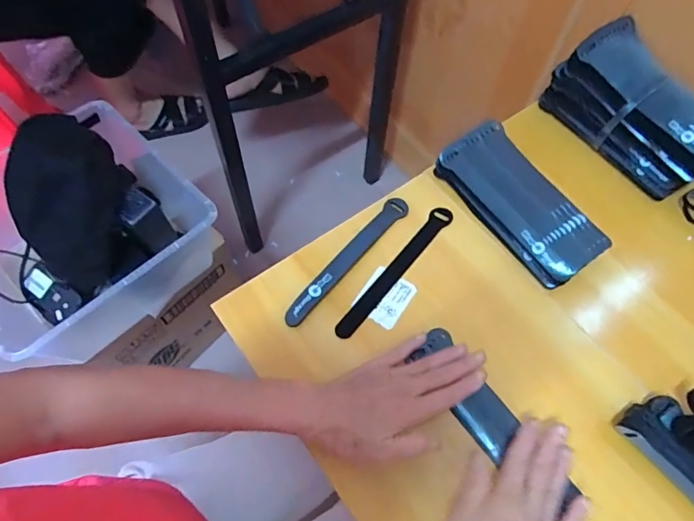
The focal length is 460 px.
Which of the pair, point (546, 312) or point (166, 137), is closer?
point (546, 312)

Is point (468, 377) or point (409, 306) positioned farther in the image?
point (409, 306)

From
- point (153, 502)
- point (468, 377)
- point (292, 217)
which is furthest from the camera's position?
point (292, 217)

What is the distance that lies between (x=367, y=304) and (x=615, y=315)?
10.45 inches

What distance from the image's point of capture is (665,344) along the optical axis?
0.481 m

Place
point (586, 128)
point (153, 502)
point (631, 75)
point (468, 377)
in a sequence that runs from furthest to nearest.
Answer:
point (586, 128) → point (631, 75) → point (468, 377) → point (153, 502)

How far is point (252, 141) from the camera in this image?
1.175 m

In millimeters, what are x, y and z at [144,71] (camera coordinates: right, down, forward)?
(-487, -455, 1111)

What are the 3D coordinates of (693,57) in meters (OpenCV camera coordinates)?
(0.423, -0.248, 0.563)

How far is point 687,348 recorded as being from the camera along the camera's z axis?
18.84 inches

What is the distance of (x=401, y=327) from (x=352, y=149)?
858 millimetres

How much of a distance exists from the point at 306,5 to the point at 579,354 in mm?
694

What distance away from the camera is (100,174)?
59.5 cm

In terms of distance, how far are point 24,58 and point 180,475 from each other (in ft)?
4.131

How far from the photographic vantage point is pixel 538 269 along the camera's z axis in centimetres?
51.1

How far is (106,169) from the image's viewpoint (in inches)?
23.49

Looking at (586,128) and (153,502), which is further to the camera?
(586,128)

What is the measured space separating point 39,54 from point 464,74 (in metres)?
1.098

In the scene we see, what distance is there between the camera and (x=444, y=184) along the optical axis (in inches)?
22.28

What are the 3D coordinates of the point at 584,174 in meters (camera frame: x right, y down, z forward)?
(0.306, -0.111, 0.596)

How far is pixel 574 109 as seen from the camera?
0.586 meters

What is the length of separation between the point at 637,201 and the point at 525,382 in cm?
29.2

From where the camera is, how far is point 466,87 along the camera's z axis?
1066mm
